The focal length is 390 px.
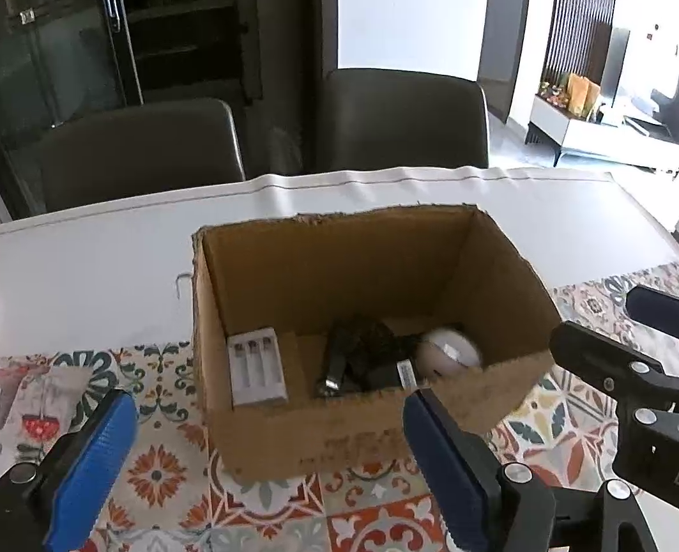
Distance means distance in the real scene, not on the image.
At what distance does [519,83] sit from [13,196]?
3300mm

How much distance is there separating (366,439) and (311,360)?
0.437ft

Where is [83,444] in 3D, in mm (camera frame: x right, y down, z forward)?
(-61, 42, 75)

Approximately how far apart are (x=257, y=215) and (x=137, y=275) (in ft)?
0.605

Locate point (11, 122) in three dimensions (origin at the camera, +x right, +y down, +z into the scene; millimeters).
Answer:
(-1290, -655, 1086)

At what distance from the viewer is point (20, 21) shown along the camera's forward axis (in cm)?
83.3

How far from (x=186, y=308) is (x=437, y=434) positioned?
372 mm

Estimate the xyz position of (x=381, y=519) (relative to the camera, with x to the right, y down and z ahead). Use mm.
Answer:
(42, 196, 275)

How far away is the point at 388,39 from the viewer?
1.241 m

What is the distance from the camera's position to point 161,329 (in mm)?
388

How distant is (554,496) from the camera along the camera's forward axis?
0.069m

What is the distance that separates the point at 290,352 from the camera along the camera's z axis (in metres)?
0.365

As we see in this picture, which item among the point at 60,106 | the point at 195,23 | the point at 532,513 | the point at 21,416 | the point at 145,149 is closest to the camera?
the point at 532,513

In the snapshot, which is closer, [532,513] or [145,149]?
[532,513]

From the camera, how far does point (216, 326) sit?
0.289 m

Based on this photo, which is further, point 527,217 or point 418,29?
point 418,29

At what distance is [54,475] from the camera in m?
0.061

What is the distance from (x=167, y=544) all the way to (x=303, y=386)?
18.5 cm

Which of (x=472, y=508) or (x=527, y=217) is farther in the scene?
(x=527, y=217)

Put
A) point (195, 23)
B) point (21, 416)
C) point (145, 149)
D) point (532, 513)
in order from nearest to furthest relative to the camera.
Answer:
point (532, 513) < point (21, 416) < point (145, 149) < point (195, 23)

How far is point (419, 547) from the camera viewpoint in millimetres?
259

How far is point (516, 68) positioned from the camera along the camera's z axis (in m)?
2.499

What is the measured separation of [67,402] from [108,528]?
0.125m
